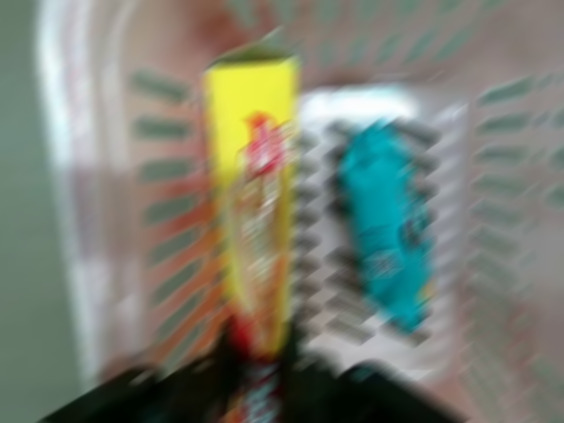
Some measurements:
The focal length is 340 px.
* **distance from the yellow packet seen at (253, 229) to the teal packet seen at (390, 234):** 10cm
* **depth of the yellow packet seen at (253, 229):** 12cm
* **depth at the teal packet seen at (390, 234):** 20cm
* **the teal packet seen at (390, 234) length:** 12cm
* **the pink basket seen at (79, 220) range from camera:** 10cm
